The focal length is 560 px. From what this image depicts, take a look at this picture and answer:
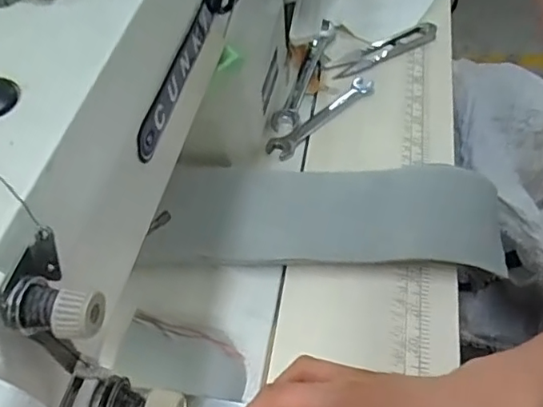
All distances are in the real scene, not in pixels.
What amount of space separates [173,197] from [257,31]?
0.150 metres

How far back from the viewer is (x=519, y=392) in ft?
0.952

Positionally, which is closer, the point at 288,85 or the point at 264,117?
the point at 264,117

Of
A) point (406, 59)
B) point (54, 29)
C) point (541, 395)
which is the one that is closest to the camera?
point (54, 29)

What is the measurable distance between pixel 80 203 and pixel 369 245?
19.2 cm

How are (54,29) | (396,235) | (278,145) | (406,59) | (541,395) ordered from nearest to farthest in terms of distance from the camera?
(54,29)
(541,395)
(396,235)
(278,145)
(406,59)

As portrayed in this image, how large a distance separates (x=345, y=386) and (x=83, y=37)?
220 millimetres

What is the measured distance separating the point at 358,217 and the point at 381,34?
246 millimetres

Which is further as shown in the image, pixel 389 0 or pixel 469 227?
pixel 389 0

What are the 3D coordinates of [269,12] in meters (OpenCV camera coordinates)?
(-0.001, -0.153, 0.448)

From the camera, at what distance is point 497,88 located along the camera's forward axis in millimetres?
1076

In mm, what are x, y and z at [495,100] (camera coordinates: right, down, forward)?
(428, -197, 1045)

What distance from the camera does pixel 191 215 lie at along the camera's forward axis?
1.305 feet

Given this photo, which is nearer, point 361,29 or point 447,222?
point 447,222

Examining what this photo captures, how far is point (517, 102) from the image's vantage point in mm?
1085

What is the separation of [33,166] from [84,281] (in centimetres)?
9.7

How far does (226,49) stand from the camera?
33.9 cm

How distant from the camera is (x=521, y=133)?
1.032 meters

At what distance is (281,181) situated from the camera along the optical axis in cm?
41.2

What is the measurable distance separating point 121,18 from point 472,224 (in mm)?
275

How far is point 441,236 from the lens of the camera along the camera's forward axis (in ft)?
1.249

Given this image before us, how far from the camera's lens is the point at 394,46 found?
0.515m

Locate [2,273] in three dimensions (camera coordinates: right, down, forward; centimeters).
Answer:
(-7.5, 1.9, 16.4)
